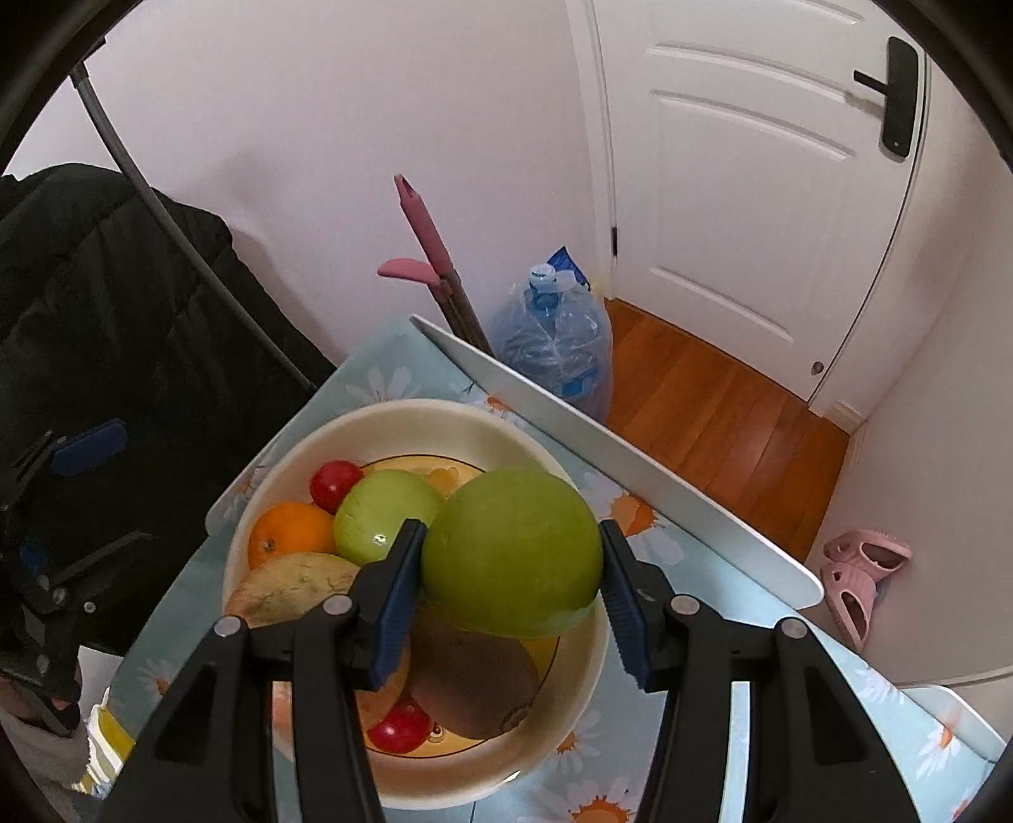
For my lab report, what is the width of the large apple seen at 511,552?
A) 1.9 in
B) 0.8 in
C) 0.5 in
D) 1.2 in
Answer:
A)
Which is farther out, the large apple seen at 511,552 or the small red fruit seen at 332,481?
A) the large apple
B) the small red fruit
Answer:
B)
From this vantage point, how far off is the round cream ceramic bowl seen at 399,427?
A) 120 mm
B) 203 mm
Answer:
B)
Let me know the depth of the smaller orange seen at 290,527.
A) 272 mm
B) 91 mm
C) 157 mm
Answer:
C)
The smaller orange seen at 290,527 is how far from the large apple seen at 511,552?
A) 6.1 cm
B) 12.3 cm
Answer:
B)
